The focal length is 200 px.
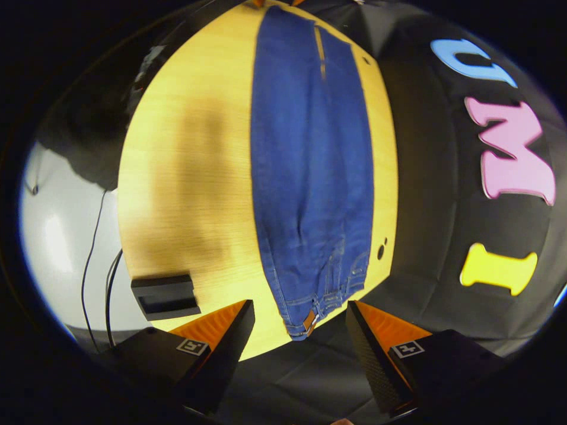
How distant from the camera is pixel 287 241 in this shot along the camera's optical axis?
0.281m

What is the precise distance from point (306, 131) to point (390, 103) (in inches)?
22.53

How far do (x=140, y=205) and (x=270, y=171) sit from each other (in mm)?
176

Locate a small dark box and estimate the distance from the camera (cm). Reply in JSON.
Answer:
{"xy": [164, 296], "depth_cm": 16.3}

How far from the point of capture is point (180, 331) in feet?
0.260

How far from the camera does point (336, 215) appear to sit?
350mm

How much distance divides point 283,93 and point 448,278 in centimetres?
75.4

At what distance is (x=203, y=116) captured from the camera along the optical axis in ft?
0.642

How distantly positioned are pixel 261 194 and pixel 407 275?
671mm

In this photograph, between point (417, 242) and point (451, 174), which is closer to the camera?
point (451, 174)

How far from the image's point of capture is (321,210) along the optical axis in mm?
322

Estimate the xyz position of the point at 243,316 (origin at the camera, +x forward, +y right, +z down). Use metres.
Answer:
(0.112, -0.030, 0.082)

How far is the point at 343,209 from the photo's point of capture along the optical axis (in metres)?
0.366

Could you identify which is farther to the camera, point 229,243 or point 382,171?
point 382,171

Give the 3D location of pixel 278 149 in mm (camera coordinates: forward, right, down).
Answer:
(266, -9, -106)

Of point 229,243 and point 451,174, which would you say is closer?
point 229,243

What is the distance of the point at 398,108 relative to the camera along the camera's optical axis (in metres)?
0.530

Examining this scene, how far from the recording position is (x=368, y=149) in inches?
17.68
